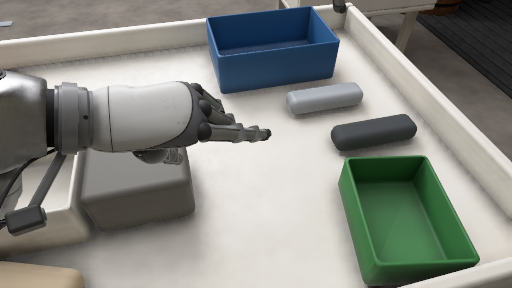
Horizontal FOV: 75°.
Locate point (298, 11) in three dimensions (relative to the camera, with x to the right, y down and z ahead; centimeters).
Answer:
(14.2, -44.2, 111.8)

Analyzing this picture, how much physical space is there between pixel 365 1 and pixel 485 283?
1.882 meters

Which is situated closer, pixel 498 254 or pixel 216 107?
pixel 216 107

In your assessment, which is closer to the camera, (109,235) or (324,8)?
(109,235)

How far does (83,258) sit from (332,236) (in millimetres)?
494

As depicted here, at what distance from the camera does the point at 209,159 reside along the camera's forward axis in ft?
2.710

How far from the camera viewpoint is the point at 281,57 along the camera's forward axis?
953 millimetres

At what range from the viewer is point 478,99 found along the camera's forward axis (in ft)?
7.291

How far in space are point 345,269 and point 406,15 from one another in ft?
7.180

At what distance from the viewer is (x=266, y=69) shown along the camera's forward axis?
3.181ft

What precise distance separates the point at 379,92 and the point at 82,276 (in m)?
0.889

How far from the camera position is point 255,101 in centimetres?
98.0

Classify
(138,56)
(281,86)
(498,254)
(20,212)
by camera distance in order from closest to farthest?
(20,212) → (498,254) → (281,86) → (138,56)

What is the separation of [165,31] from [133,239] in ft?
2.358

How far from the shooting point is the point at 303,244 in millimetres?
673

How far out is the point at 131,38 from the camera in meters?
1.105

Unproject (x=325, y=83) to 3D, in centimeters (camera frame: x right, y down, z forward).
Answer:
(21.6, -18.8, 104.1)

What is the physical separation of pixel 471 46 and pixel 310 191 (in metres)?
2.600

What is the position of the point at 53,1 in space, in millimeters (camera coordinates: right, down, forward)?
(-1935, -1362, 3203)

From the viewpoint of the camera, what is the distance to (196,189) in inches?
30.08

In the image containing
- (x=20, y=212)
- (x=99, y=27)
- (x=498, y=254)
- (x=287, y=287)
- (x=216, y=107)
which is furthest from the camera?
(x=99, y=27)

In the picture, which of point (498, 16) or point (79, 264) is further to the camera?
point (498, 16)

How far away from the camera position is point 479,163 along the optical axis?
29.94 inches
